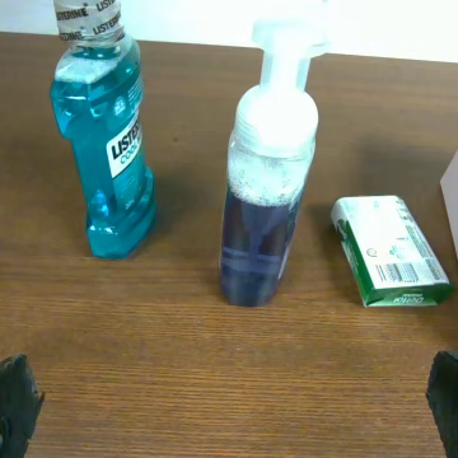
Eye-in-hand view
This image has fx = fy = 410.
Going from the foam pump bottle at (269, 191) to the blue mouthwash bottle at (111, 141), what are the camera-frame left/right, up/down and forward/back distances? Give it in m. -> left: 0.086 m, then up: 0.031 m, then forward: 0.028 m
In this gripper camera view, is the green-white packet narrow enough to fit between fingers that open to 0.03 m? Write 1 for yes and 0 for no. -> 0
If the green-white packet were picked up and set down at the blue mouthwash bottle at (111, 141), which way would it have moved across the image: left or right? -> left
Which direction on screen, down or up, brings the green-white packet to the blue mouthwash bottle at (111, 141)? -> up
